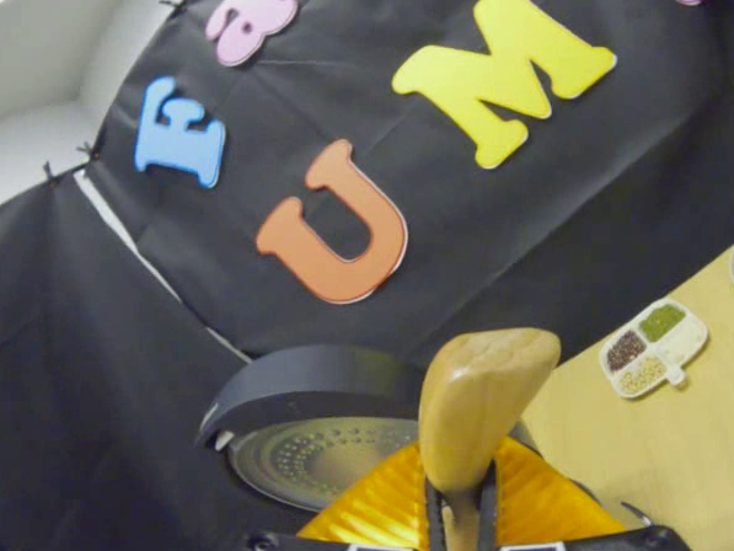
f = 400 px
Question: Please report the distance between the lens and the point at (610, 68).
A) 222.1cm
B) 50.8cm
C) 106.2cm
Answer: B)

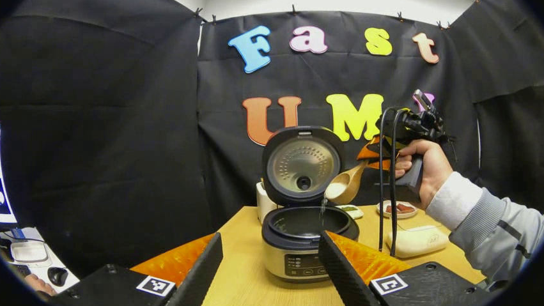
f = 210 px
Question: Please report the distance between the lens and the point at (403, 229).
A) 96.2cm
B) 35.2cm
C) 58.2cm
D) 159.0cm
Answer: C)

